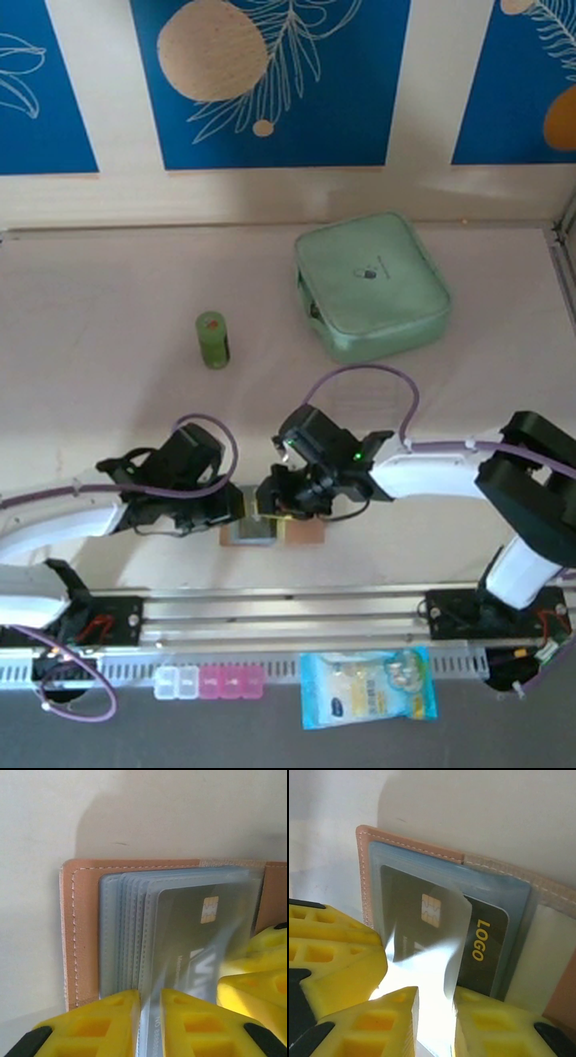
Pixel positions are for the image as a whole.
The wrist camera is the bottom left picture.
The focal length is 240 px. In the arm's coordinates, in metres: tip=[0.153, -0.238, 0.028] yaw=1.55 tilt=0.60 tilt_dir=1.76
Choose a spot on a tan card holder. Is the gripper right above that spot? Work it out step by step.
Tan card holder: at (80, 931)
Going straight down, the gripper lands at: (147, 1000)
Gap right in the picture ≈ -0.022 m
Gap up in the picture ≈ 0.033 m
Picture right, in the arm's axes = (cos(yaw), sin(yaw)) = (cos(1.55), sin(1.55)) = (0.021, 1.000)
Picture up, in the arm's axes = (-sin(yaw), cos(yaw)) = (-1.000, 0.021)
Move = gap right · picture right + gap up · picture up = -0.022 · (0.021, 1.000) + 0.033 · (-1.000, 0.021) = (-0.033, -0.021) m
New position = tip + move = (0.153, -0.238) + (-0.033, -0.021) = (0.120, -0.259) m
Distance to move = √((-0.033)² + (-0.021)²) = 0.039 m
Lined up (within 0.02 m)? 0.039 ≥ 0.02, so no
